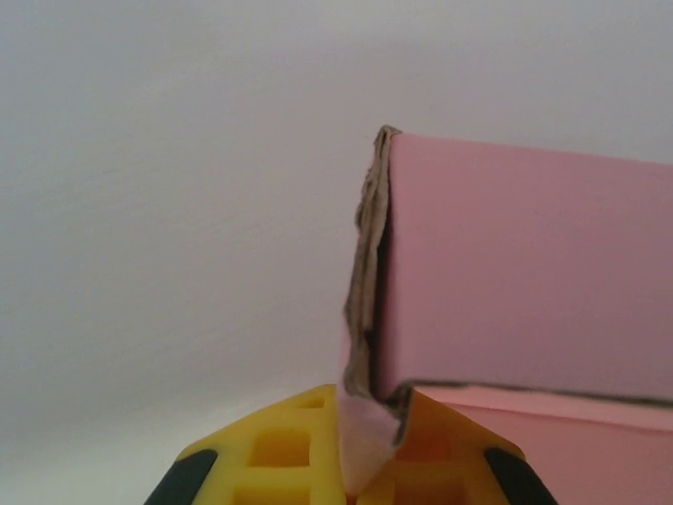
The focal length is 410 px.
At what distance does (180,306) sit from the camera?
134mm

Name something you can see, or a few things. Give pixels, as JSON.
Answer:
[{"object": "upright pink wall", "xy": [527, 274]}]

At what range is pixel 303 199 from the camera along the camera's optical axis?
14.3 cm

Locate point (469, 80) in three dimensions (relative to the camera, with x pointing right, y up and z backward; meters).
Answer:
(0.052, 0.066, -0.157)

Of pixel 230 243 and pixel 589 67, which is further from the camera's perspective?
pixel 589 67

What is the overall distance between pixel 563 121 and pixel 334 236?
0.102m

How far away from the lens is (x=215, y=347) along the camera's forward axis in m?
0.134

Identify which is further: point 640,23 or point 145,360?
point 640,23

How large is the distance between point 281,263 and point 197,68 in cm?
7.4

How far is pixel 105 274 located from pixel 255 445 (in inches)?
3.62

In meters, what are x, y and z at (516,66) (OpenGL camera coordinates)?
(0.072, 0.073, -0.160)

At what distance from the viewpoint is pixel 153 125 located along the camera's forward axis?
13.9 cm

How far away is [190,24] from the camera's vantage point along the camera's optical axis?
0.473 ft

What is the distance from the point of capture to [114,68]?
0.139 m

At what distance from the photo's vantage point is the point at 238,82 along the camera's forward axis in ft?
0.473

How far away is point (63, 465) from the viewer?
0.124 m

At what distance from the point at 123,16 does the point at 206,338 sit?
0.114 m

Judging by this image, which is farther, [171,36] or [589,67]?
[589,67]
